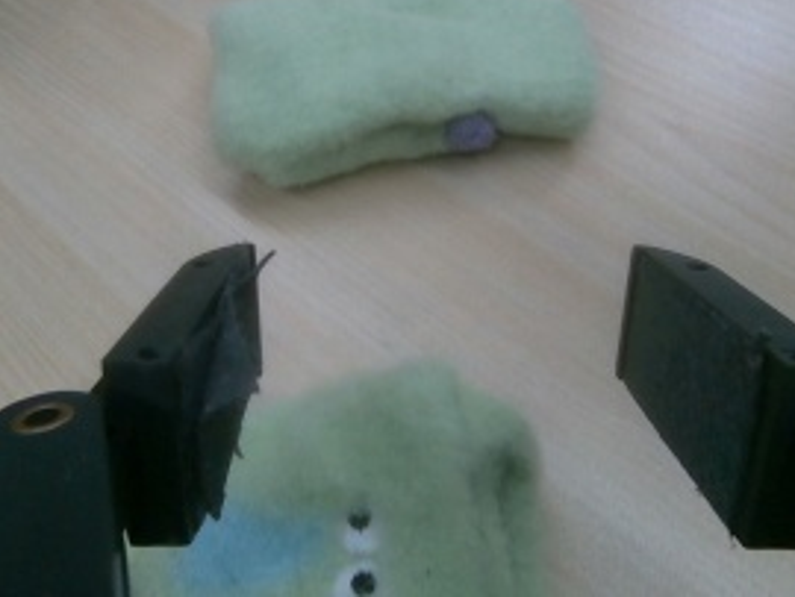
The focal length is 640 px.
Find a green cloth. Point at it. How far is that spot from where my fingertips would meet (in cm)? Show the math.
Where the fingertips would meet: at (432, 281), depth ≈ 11.2 cm
Green cloth: at (357, 60), depth ≈ 17.6 cm
Ahead = object depth - fingertip depth = 17.6 - 11.2 = 6.4 cm
Right of the fingertips ≈ -1.5 cm
Down from the fingertips ≈ -5.7 cm
Distance = √(ahead² + right² + down²) = √(6.4² + (-1.5)² + (-5.7)²) = 8.7 cm
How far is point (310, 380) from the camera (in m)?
0.154
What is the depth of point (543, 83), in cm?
17.8
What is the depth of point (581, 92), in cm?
18.0
